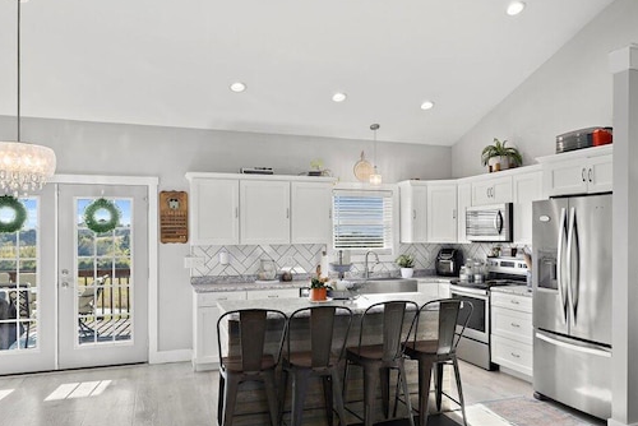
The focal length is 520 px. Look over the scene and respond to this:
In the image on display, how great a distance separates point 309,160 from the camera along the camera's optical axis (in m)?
6.75

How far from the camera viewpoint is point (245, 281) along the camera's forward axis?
20.7ft

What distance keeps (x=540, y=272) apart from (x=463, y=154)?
9.78ft

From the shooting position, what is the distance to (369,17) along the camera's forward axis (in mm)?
4804

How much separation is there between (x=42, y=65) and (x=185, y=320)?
3.04 m

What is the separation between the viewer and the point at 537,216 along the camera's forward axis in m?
4.54

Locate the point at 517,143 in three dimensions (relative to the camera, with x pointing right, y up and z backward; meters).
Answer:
(2.34, 0.82, -6.10)

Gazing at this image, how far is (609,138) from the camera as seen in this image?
13.9ft

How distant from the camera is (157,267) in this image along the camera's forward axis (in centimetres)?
605

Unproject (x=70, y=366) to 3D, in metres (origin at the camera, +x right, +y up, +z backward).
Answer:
(-2.72, -1.69, -5.79)

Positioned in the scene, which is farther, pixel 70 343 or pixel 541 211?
pixel 70 343

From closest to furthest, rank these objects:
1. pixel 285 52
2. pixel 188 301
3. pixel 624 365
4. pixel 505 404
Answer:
pixel 624 365 → pixel 505 404 → pixel 285 52 → pixel 188 301

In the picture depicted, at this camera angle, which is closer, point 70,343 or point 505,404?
point 505,404

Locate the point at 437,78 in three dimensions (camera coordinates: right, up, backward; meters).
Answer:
(1.32, 1.50, -5.85)

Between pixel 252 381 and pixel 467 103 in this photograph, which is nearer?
pixel 252 381

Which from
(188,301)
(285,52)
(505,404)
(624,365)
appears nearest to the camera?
(624,365)

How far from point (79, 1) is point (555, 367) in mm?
4917

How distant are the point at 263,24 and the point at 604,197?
321cm

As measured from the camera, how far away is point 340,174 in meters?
6.88

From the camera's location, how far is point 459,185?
258 inches

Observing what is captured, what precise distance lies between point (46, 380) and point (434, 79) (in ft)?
17.1

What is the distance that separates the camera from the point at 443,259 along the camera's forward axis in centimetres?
689

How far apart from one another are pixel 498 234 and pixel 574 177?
4.83 feet
